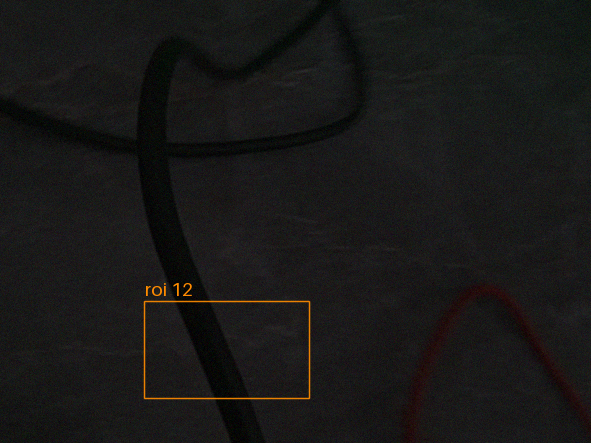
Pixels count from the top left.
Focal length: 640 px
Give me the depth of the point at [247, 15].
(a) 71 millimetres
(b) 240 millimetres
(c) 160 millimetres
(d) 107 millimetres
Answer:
c
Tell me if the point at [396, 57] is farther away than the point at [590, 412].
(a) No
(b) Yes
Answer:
a
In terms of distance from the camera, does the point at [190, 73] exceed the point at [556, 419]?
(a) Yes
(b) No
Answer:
b
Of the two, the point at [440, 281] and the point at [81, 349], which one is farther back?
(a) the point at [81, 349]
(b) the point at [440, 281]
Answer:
b
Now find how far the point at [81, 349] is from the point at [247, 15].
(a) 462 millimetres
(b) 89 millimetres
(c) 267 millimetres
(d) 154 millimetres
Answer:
b
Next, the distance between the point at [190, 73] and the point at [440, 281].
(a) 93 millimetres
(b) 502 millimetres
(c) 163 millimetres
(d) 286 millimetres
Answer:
a
